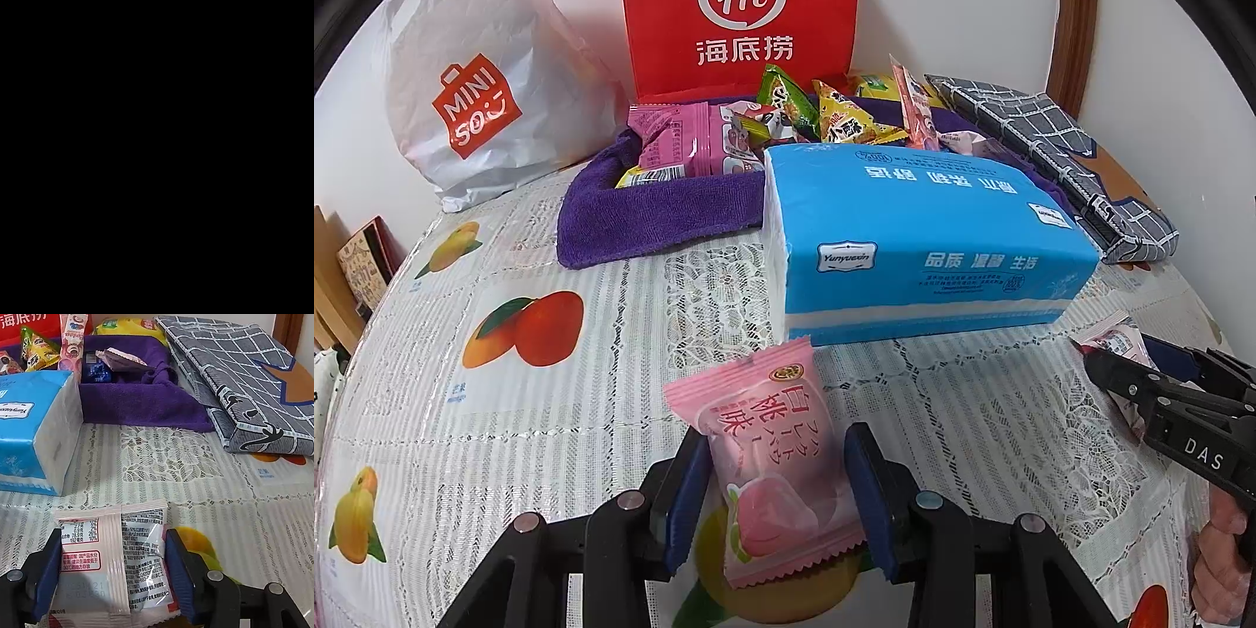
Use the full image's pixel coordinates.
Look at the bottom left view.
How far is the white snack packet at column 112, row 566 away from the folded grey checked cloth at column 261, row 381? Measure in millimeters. I'd say 303 mm.
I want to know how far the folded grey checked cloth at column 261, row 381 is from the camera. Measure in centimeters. About 26.8 cm.
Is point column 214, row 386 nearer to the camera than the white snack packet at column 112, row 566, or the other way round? The white snack packet at column 112, row 566 is the nearer one.
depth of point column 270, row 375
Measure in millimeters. The depth is 292 mm.
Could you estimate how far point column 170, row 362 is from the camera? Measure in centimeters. Around 29.1 cm.
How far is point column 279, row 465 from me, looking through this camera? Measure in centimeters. 18.7 cm.
